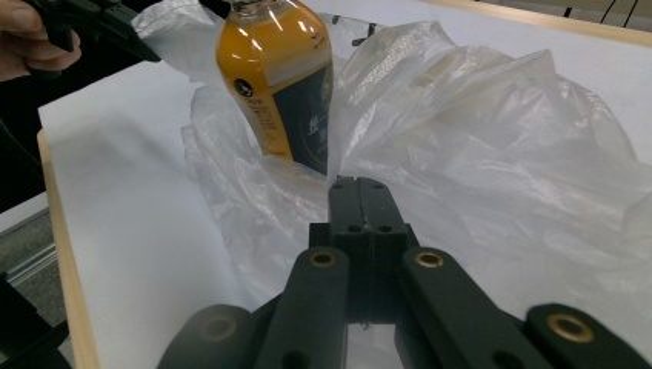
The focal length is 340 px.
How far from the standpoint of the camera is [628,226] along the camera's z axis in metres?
0.18

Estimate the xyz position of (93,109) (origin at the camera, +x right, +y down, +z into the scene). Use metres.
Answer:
(-0.295, -0.094, 0.421)

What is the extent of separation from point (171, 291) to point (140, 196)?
0.11 meters

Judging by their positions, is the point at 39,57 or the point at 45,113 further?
the point at 45,113

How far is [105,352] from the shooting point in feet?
0.66

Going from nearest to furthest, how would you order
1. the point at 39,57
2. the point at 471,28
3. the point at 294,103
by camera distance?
the point at 294,103, the point at 39,57, the point at 471,28

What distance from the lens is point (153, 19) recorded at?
23.3 centimetres

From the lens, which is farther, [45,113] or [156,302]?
[45,113]

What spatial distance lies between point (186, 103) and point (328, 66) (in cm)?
27.2

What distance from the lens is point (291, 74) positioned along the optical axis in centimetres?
15.7

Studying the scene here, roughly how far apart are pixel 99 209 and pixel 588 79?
444 mm

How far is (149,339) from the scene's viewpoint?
201mm

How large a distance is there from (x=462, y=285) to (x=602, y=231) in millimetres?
178

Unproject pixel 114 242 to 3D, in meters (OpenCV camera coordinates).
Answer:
(-0.166, 0.046, 0.261)

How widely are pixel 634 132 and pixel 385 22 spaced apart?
0.31m

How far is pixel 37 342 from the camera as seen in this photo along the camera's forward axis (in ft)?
1.43

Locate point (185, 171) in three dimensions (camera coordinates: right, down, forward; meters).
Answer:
(-0.128, -0.012, 0.304)

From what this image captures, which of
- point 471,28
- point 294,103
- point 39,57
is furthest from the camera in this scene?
point 471,28

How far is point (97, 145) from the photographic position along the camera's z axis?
36.3 cm

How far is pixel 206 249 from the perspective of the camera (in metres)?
0.24

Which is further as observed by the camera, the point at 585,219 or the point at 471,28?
the point at 471,28

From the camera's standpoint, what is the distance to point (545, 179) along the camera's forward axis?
20.6 cm

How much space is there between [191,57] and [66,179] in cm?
19.6
